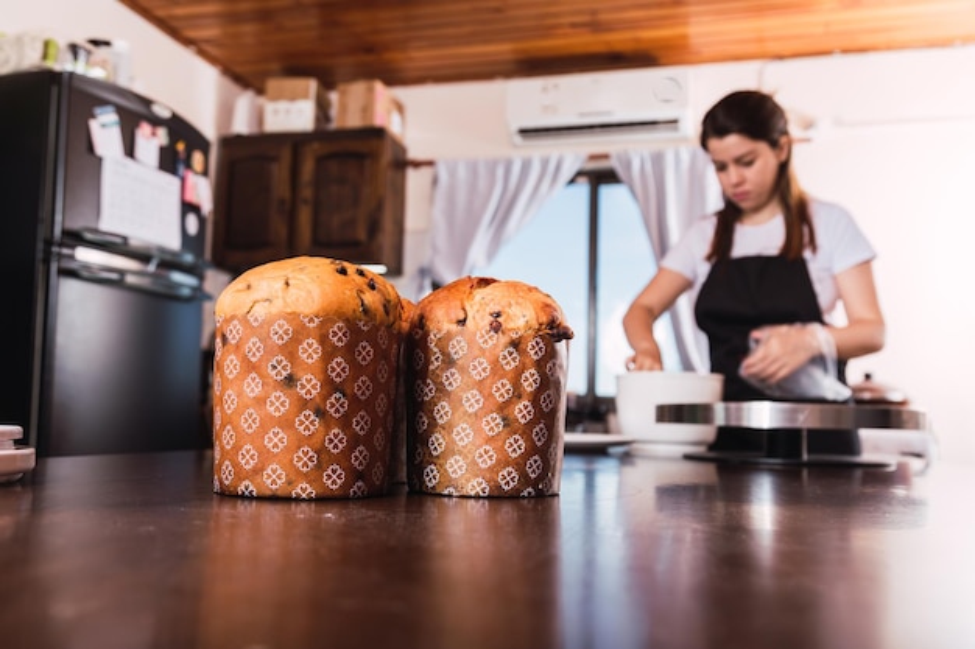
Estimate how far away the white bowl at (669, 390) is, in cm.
148.8
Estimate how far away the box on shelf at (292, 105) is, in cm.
422.7
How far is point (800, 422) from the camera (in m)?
1.20
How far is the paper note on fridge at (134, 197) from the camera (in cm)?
294.9
